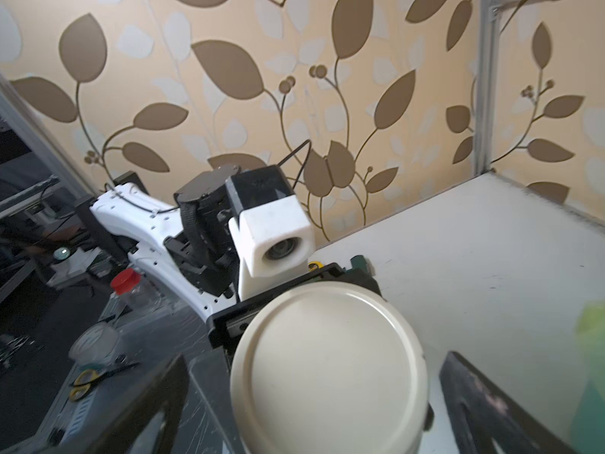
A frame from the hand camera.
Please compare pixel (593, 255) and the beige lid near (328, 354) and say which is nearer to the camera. Should be the beige lid near (328, 354).
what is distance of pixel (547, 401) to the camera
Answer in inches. About 13.5 inches from the camera.
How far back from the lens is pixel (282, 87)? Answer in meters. It's about 0.590 meters away.
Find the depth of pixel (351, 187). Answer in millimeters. The camera is 750 millimeters from pixel (351, 187).
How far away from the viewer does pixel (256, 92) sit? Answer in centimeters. 58.7 centimeters or so.
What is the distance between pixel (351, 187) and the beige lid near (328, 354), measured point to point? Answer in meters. roughly 0.675 meters
